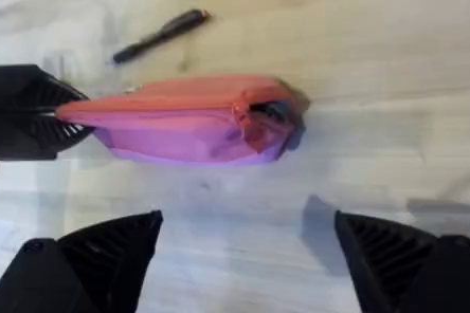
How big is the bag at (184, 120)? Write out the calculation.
Actual size ≈ 22.0 cm
Edge pixels: (62, 120), (296, 120)
Size in the image = 296 - 62 = 234 px
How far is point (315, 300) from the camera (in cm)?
34.3
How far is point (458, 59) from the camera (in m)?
0.28
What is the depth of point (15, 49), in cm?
55.9
